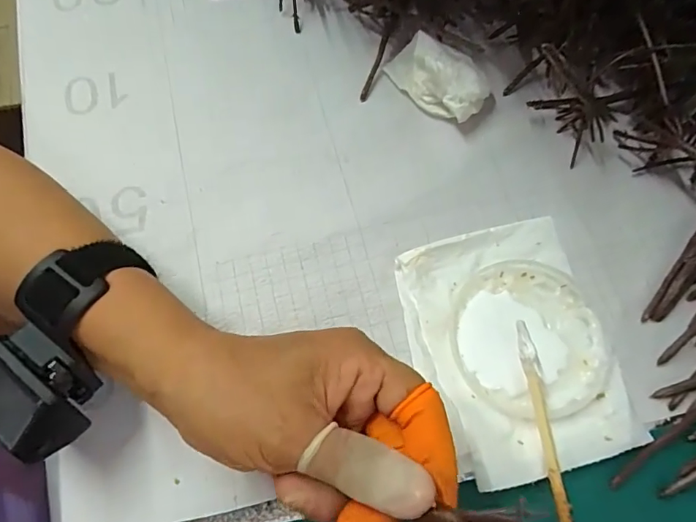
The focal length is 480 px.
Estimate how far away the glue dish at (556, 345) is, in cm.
27.2
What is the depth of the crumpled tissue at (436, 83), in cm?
32.2
